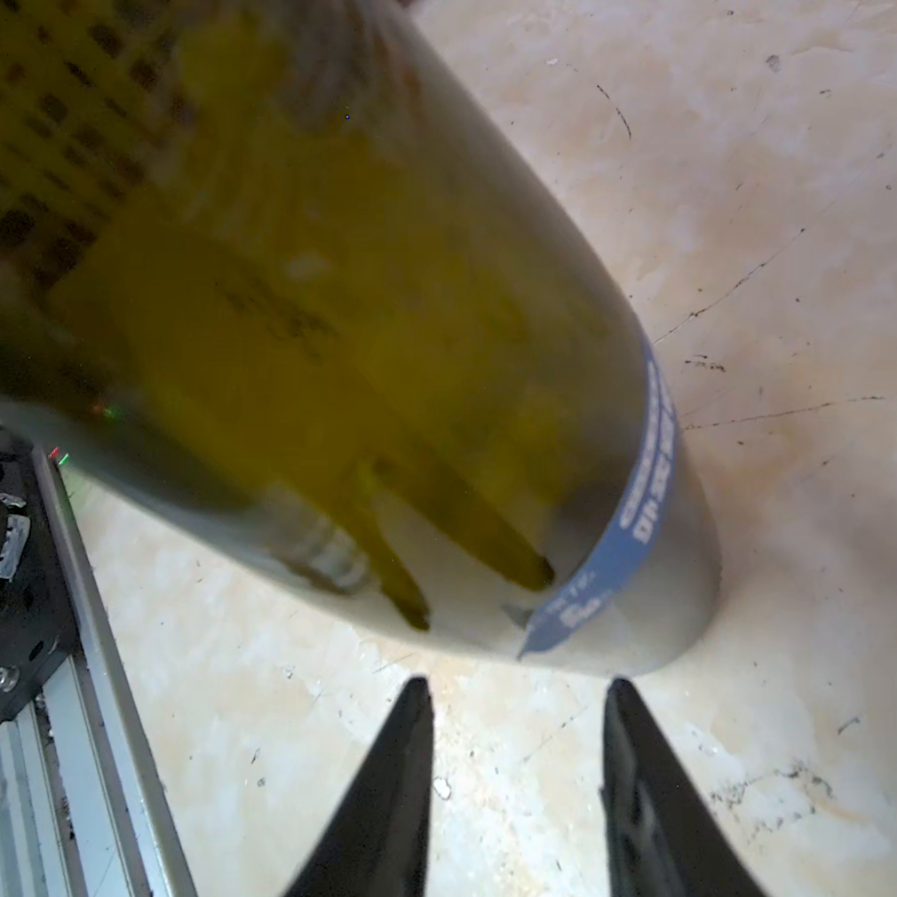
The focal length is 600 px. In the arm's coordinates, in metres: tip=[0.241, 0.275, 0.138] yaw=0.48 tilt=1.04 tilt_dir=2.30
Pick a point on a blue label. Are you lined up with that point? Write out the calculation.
Blue label: pixel (572, 607)
Where the gripper would land if it went straight down: (656, 737)
Offset right in the picture ≈ 0.011 m (measured in the arm's xy plane; from this camera angle, the point appears left of the landing spot)
Offset up in the picture ≈ 0.015 m
Picture right, in the arm's axes = (cos(yaw), sin(yaw)) = (cos(0.48), sin(0.48)) = (0.887, 0.462)
Picture up, in the arm's axes = (-sin(yaw), cos(yaw)) = (-0.462, 0.887)
Move = offset right · picture right + offset up · picture up = 0.011 · (0.887, 0.462) + 0.015 · (-0.462, 0.887) = (0.003, 0.018) m
Goal = tip + move = (0.241, 0.275) + (0.003, 0.018) = (0.244, 0.293) m
Length of the move = √(0.003² + 0.018²) = 0.018 m
Lined up (within 0.02 m)? 0.018 < 0.02, so yes
